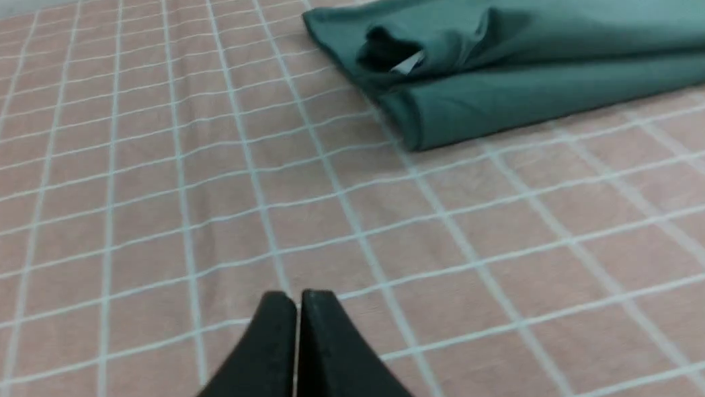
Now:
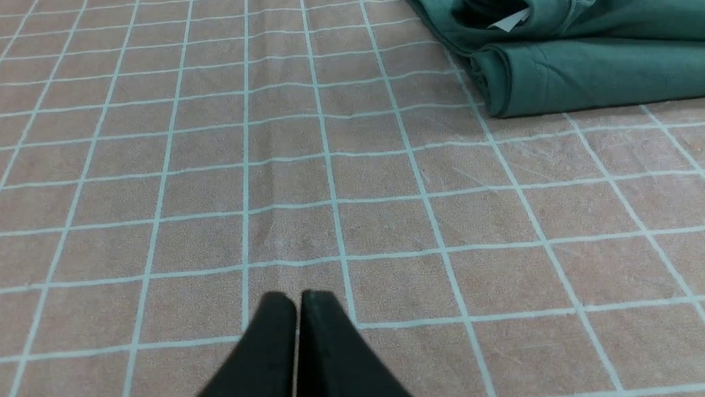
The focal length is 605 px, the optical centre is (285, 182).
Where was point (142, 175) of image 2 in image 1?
[86, 255]
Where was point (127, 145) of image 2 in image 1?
[67, 226]
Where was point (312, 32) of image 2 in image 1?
[235, 90]
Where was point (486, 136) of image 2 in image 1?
[409, 169]
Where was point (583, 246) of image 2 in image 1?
[510, 262]
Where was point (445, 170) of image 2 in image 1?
[376, 207]
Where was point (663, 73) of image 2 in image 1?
[559, 91]
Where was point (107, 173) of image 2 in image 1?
[50, 257]
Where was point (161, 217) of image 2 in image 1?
[110, 294]
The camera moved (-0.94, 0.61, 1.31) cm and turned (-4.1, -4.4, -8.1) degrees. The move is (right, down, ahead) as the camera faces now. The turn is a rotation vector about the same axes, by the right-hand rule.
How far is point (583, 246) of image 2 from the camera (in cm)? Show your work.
In image 1: (510, 262)
Lens distortion: small
Without the rotation = (510, 262) rotated by (4.1, 4.4, 8.1) degrees = (551, 255)
Parallax in x = 551 - 583 = -32 px
Pixels from centre = 551 - 285 = 266 px
Depth = (focal length * move right - pixels from centre * move ahead) / parallax = (605 * (-0.94) - 266 * 1.31) / (-32) = (-568.7 - 348.46) / (-32) = -917.16 / (-32) = 28.7 cm
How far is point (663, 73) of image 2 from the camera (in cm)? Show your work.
In image 1: (559, 91)
Lens distortion: small
Without the rotation = (559, 91) rotated by (4.1, 4.4, 8.1) degrees = (635, 87)
Parallax in x = 635 - 663 = -28 px
Pixels from centre = 635 - 285 = 350 px
Depth = (focal length * move right - pixels from centre * move ahead) / parallax = (605 * (-0.94) - 350 * 1.31) / (-28) = (-568.7 - 458.5) / (-28) = -1027.2 / (-28) = 36.7 cm
